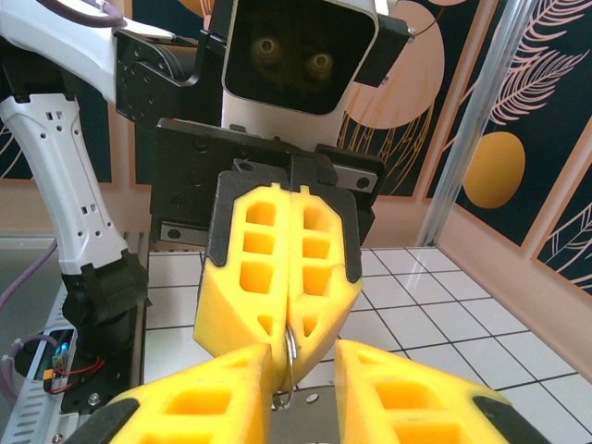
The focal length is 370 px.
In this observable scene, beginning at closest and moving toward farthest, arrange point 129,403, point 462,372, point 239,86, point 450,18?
point 129,403 → point 239,86 → point 462,372 → point 450,18

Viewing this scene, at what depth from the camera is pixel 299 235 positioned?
12.1 cm

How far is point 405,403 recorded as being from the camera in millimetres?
72

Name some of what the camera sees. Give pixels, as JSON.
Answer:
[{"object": "ring", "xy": [289, 363]}]

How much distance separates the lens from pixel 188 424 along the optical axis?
0.06 metres

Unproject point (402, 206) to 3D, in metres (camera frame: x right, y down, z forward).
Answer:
(0.279, -0.050, 0.951)

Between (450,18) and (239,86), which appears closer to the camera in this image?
(239,86)

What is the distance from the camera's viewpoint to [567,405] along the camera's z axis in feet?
1.83

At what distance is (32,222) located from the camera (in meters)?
0.69

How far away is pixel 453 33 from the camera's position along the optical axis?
763 mm

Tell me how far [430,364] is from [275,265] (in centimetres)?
56.3

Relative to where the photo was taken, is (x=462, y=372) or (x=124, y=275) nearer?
(x=124, y=275)

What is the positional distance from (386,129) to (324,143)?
28.15 inches

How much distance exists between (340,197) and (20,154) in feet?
2.31

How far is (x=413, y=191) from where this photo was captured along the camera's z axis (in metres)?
0.94

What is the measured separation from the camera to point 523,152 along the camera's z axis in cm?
76.8

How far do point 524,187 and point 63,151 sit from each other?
32.41 inches

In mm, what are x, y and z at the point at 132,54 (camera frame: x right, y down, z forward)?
(-107, -113, 239)
